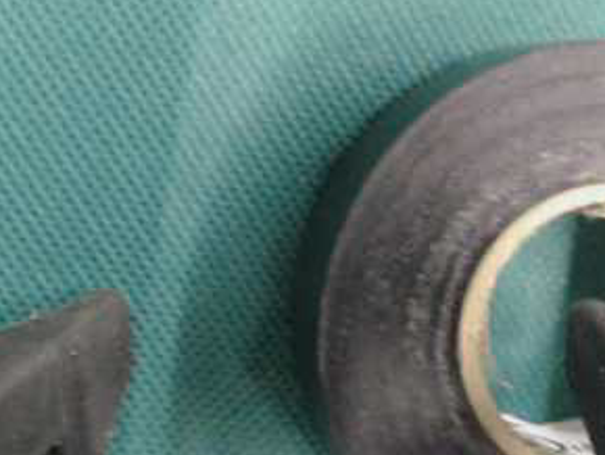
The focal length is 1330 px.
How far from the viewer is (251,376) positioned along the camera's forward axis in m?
0.167

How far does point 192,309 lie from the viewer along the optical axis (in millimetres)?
164

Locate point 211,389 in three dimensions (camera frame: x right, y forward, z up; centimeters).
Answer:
(-1.1, 16.6, -2.0)

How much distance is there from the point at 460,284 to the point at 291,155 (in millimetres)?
28

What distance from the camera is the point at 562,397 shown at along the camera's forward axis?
177 mm

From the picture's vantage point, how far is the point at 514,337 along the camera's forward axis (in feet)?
0.572

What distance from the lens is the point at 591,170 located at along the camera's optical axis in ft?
0.507

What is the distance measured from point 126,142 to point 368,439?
46mm

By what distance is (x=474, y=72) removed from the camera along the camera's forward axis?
0.504 ft

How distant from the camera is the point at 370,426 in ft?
0.500

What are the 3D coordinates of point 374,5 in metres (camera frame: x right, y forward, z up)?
(0.009, 0.165, 0.027)

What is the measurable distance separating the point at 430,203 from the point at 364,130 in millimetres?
19

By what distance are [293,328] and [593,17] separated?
0.182 ft

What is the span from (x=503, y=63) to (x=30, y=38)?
2.17 inches

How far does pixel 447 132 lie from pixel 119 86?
0.130 ft

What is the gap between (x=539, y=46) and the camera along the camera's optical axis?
0.154 meters

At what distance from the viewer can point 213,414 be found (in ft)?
0.546

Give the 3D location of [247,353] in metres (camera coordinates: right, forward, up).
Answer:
(-0.007, 0.167, -0.016)
